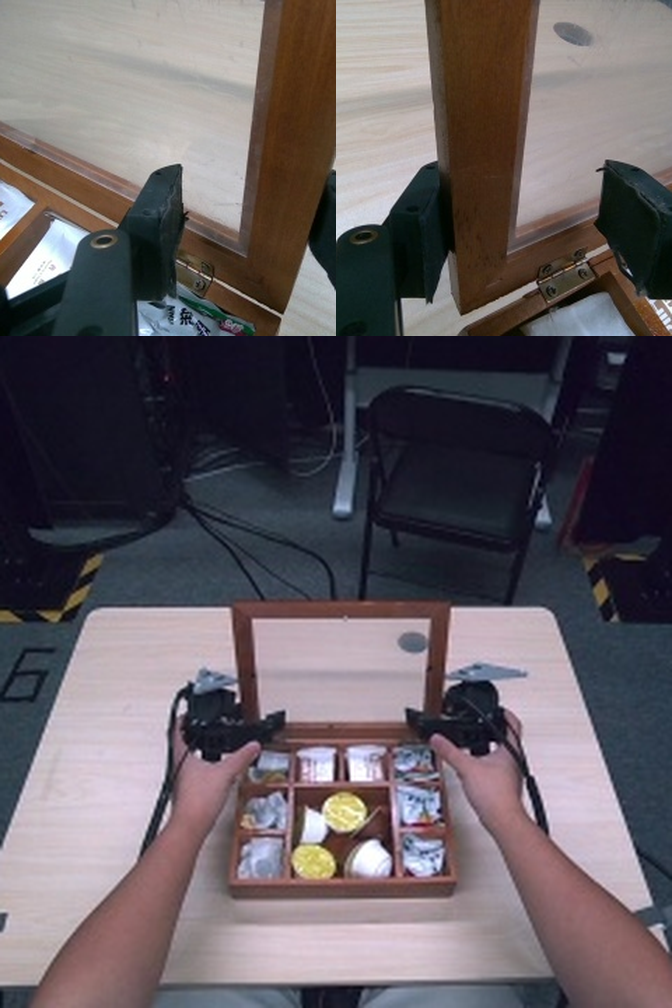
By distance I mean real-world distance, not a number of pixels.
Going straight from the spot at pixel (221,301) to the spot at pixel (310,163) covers 7.4 cm.
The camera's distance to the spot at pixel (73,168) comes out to 17.5 cm.
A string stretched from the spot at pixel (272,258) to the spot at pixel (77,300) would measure 5.6 cm.
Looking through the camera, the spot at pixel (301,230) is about 7.7 cm away.
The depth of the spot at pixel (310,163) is 6.6 cm.
